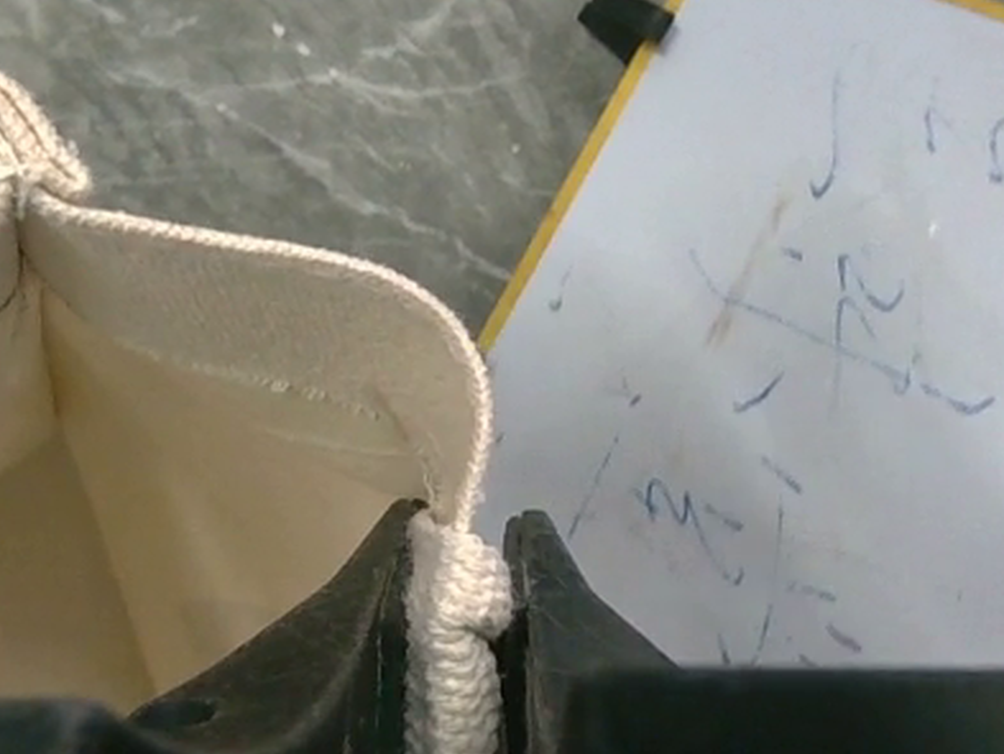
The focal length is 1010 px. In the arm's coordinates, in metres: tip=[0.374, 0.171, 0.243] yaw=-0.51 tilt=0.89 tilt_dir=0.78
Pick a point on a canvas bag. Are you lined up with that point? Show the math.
Canvas bag: at (44, 451)
Spot straight below the gripper: (301, 427)
Offset right in the image ≈ -0.074 m
Offset up in the image ≈ 0.002 m
Image right, in the arm's axes = (cos(yaw), sin(yaw)) = (cos(-0.51), sin(-0.51)) = (0.873, -0.488)
Image up, in the arm's axes = (-sin(yaw), cos(yaw)) = (0.488, 0.873)
Move = offset right · image right + offset up · image up = -0.074 · (0.873, -0.488) + 0.002 · (0.488, 0.873) = (-0.064, 0.038) m
New position = tip + move = (0.374, 0.171) + (-0.064, 0.038) = (0.310, 0.209) m
Distance to move = √((-0.064)² + 0.038²) = 0.074 m
Lined up (within 0.02 m)? 0.074 ≥ 0.02, so no
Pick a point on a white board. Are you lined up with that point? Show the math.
White board: at (844, 328)
Spot straight below the gripper: (301, 427)
Offset right in the image ≈ 0.172 m
Offset up in the image ≈ 0.036 m
Image right, in the arm's axes = (cos(yaw), sin(yaw)) = (cos(-0.51), sin(-0.51)) = (0.873, -0.488)
Image up, in the arm's axes = (-sin(yaw), cos(yaw)) = (0.488, 0.873)
Move = offset right · image right + offset up · image up = 0.172 · (0.873, -0.488) + 0.036 · (0.488, 0.873) = (0.168, -0.053) m
New position = tip + move = (0.374, 0.171) + (0.168, -0.053) = (0.542, 0.118) m
Distance to move = √(0.168² + (-0.053)²) = 0.176 m
Lined up (within 0.02 m)? 0.176 ≥ 0.02, so no
